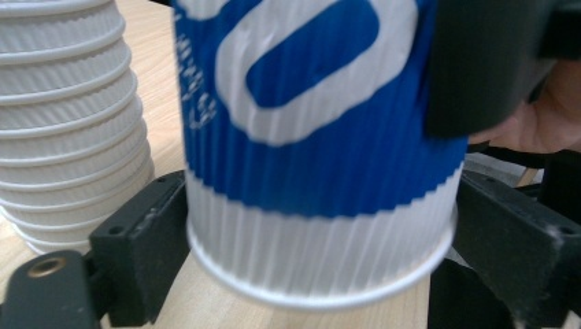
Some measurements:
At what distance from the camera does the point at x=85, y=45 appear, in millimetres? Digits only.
113
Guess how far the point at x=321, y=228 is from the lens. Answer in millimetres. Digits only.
60
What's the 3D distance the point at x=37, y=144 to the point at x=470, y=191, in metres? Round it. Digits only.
0.16
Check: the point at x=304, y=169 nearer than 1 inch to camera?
no
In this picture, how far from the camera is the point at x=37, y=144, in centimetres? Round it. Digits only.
12
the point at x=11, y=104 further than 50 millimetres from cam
yes
